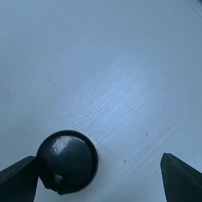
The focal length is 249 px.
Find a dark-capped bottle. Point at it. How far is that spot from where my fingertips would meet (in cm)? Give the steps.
Where the fingertips would meet: at (99, 160), depth ≈ 14.9 cm
Dark-capped bottle: at (67, 162), depth ≈ 16.1 cm
Forward = object depth - fingertip depth = 16.1 - 14.9 = 1.2 cm
Right of the fingertips ≈ -2.1 cm
Down from the fingertips ≈ 0.3 cm
Total distance = √(forward² + right² + down²) = √(1.2² + (-2.1)² + 0.3²) = 2.4 cm
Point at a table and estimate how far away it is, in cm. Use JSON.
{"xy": [169, 69], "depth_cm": 27.9}
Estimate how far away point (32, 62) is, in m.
0.276
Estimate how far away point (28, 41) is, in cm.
27.9
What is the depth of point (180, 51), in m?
0.282
